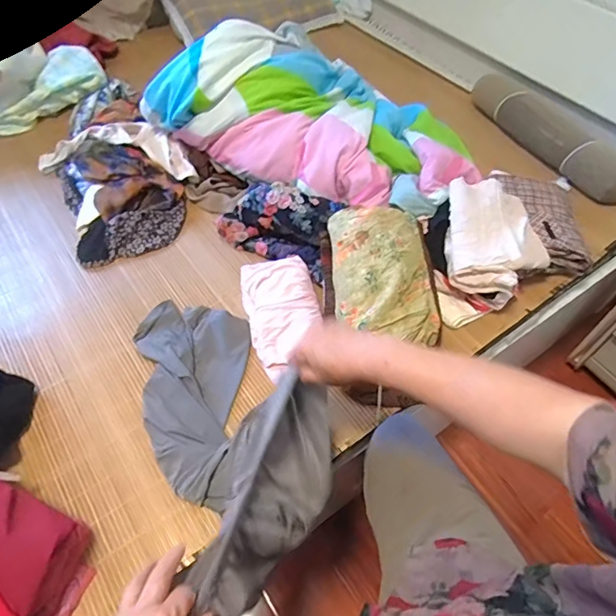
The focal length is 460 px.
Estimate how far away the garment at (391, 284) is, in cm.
79.2
